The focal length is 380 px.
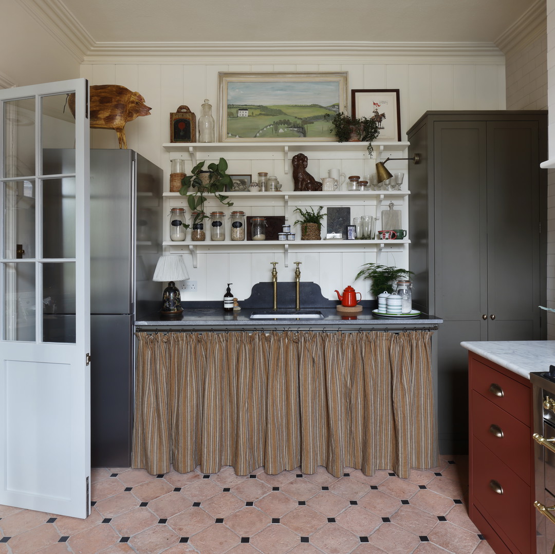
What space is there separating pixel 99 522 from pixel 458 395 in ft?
7.88

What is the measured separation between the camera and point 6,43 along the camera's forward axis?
236cm

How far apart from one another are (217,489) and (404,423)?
1.25m

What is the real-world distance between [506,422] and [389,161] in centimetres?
219

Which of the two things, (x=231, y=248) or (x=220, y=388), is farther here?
(x=231, y=248)

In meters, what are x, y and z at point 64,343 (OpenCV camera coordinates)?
(-1.16, 0.36, 2.08)

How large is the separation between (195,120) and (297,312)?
5.68 ft

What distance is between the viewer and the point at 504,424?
1.68m

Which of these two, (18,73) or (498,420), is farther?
(18,73)

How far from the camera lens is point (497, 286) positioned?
2.75 m

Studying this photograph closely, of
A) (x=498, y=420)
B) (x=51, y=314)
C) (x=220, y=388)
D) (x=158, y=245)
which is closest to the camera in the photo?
(x=498, y=420)

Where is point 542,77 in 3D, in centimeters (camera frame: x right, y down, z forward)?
(189, -142, 273)

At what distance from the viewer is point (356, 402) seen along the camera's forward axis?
248 centimetres

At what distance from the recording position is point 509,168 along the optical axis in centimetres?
273

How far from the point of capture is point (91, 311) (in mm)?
2533

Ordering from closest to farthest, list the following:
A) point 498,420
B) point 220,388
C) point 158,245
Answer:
point 498,420 < point 220,388 < point 158,245

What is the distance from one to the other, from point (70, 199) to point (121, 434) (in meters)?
1.55

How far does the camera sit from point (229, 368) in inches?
99.0

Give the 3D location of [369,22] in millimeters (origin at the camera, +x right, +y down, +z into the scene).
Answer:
(685, -1903, 2857)

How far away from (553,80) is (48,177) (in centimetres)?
257

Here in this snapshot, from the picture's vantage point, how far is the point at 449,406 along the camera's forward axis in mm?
2752

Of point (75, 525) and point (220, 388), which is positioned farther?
point (220, 388)

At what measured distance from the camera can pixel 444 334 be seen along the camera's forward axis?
2.75m
